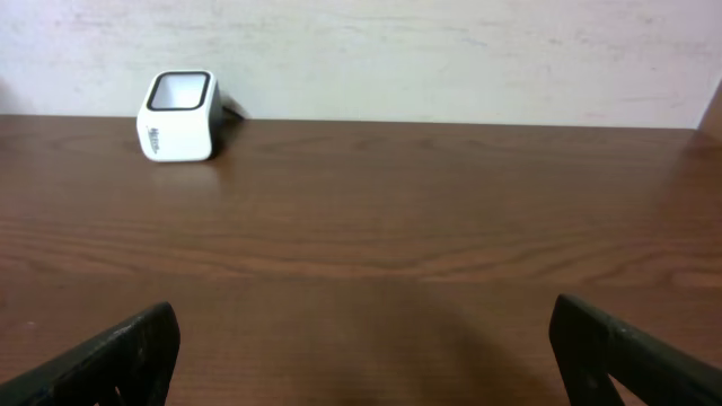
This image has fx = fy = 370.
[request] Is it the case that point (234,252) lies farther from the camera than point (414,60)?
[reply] Nope.
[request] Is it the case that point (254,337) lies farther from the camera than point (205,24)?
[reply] Nope.
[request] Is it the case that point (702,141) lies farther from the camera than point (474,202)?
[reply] Yep.
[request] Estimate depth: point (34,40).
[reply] 529 millimetres.
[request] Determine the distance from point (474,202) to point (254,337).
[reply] 267 millimetres.
